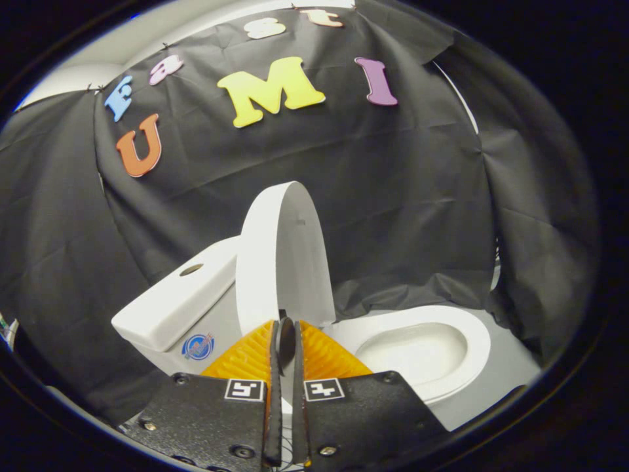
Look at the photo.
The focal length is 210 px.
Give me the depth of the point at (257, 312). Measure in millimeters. Around 134 mm
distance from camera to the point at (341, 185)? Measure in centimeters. Around 88.7 cm
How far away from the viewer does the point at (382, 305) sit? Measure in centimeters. Around 104.7 cm
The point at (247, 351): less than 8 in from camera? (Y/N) Y
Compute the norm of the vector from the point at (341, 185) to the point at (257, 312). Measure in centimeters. Around 83.0 cm
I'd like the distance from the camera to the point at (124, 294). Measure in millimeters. Around 796 mm
